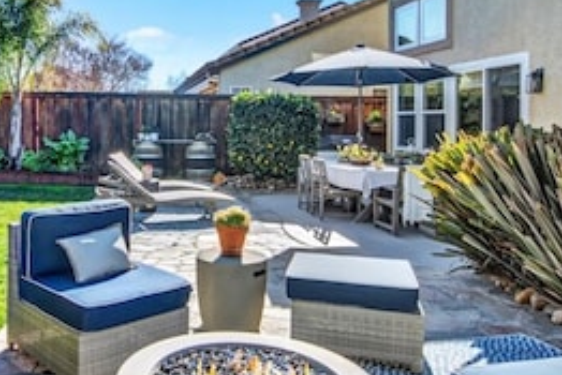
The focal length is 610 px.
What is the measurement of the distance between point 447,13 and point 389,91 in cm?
265

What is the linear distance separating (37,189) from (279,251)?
6.45 m

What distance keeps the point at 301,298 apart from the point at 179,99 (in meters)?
10.3

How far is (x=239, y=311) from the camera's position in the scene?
4496mm

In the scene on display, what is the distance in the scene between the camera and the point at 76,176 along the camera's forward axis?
13.0m

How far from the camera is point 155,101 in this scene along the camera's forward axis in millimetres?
13928

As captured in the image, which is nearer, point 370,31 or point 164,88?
point 370,31

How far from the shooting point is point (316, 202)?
10167mm

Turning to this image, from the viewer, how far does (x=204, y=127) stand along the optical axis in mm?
14187

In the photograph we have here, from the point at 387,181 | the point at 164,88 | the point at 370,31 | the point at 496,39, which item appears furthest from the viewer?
the point at 164,88

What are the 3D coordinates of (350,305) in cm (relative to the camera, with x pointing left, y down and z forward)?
(-41, 76, 437)

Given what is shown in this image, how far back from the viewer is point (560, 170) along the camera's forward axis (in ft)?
17.2

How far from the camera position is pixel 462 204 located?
6.53 meters

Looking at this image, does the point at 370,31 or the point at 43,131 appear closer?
the point at 43,131

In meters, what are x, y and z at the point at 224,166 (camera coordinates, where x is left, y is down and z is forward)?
(1.37, -0.53, 14.05)

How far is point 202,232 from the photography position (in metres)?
8.05

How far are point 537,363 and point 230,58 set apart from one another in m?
17.3

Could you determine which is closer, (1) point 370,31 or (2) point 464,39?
(2) point 464,39

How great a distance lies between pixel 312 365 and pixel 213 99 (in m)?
11.6

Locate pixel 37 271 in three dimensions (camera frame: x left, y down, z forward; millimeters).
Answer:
(1646, 563, 3971)

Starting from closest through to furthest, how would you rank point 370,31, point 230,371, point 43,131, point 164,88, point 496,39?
point 230,371, point 496,39, point 43,131, point 370,31, point 164,88

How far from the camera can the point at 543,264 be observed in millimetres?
5419

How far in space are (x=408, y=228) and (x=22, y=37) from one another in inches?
329
